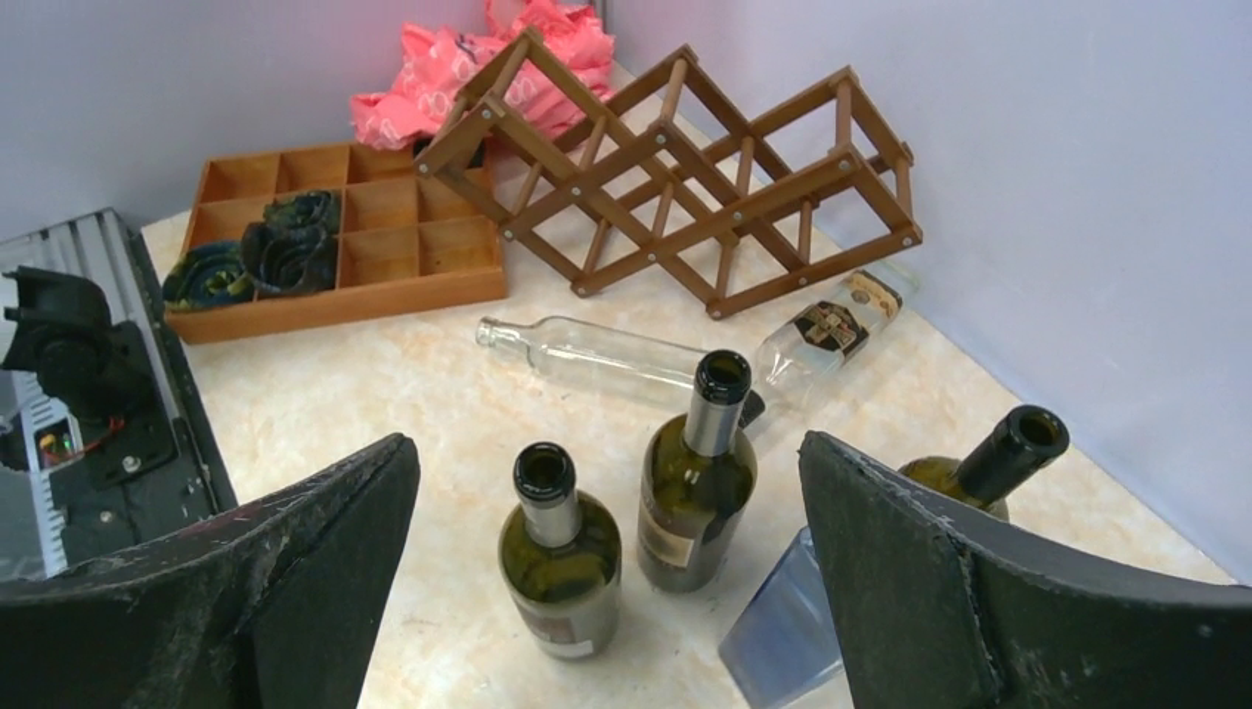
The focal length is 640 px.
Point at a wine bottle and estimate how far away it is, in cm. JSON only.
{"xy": [606, 361], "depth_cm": 66.3}
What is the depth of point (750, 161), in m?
0.625
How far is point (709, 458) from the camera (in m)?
0.383
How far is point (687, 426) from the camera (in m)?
0.373
